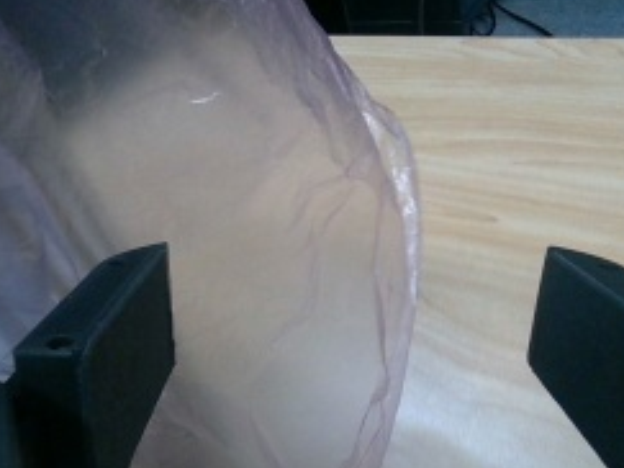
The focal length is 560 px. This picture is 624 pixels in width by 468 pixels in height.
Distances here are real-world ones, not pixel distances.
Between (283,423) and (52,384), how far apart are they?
195 millimetres

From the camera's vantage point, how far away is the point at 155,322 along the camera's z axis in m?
0.09

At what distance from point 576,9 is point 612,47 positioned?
1.45 metres

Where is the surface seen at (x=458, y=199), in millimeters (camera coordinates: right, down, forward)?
(82, -19, 316)

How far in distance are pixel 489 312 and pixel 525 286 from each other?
2.2 centimetres

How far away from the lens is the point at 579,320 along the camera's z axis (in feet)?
0.29

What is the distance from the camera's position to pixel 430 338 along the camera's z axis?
25.4 cm

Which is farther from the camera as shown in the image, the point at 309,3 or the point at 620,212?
the point at 309,3

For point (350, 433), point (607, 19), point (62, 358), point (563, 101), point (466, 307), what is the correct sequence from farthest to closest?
point (607, 19) → point (563, 101) → point (466, 307) → point (350, 433) → point (62, 358)

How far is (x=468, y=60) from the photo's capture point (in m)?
0.42

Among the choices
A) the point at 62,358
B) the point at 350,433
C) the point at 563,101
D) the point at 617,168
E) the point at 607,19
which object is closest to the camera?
the point at 62,358

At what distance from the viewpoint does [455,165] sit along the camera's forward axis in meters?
0.34

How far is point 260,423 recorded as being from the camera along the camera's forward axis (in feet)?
0.81

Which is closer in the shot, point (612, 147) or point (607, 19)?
point (612, 147)

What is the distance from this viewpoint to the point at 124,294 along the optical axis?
8.0 centimetres

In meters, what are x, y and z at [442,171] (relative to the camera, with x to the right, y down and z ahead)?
(0.078, -0.037, 0.337)

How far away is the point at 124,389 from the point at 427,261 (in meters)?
0.23

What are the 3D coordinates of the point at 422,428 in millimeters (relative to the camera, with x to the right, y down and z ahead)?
(45, 79, 224)

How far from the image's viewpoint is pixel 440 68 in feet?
1.39

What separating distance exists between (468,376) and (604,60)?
0.26m

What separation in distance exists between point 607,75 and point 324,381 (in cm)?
26.8

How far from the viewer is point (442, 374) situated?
0.24 meters

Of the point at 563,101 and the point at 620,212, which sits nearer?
the point at 620,212
